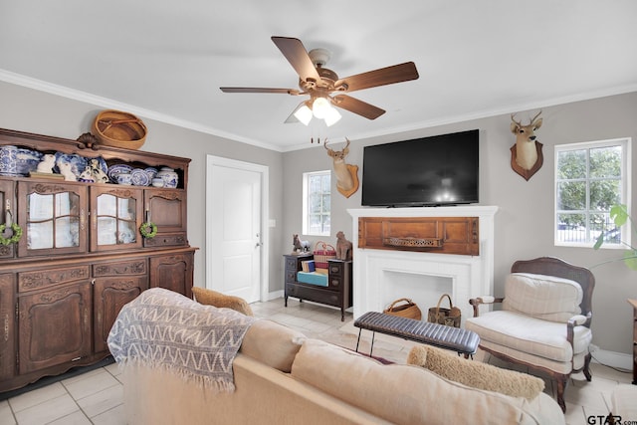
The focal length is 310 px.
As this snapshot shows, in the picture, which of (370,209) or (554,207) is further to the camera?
(370,209)

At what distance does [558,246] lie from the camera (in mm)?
2980

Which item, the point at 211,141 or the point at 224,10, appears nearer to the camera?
the point at 224,10

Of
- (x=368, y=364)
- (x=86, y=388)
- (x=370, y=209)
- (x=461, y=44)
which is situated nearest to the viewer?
(x=368, y=364)

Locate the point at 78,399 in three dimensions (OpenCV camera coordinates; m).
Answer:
(-1.75, 1.37, 2.27)

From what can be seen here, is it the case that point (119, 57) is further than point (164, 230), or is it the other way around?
point (164, 230)

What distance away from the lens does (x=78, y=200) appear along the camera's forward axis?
2662mm

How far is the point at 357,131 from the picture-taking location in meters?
4.12

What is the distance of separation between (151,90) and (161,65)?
0.55 m

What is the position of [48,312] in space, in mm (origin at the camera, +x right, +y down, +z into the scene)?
(-2077, 765, 2389)

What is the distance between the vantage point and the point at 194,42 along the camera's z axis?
6.67ft

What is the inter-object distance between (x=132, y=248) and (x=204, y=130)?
67.2 inches

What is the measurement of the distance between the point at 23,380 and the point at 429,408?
2.93m

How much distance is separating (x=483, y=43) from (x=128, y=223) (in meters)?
3.31

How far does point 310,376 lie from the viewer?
1.10m

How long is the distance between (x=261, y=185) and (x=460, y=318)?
10.5 ft

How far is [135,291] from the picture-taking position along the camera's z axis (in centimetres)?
289

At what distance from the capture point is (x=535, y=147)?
10.0ft

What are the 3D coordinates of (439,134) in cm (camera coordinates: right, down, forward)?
(141, -91, 363)

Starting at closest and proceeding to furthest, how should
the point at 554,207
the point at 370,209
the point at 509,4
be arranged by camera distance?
the point at 509,4 < the point at 554,207 < the point at 370,209

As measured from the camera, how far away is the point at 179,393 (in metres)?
1.48

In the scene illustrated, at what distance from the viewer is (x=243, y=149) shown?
4477 mm

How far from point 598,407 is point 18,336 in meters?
4.15
